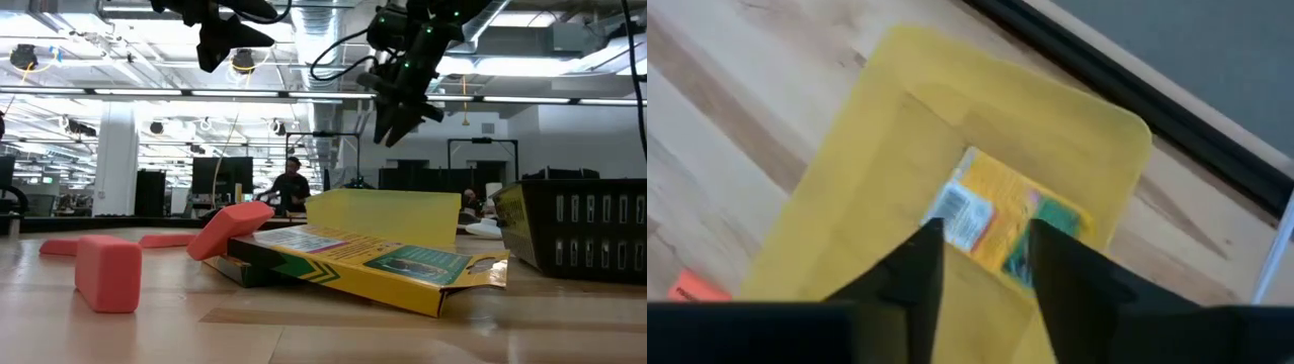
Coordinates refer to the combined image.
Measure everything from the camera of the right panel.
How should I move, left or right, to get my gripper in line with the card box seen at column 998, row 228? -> right
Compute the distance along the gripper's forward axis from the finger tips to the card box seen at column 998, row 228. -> 130 millimeters
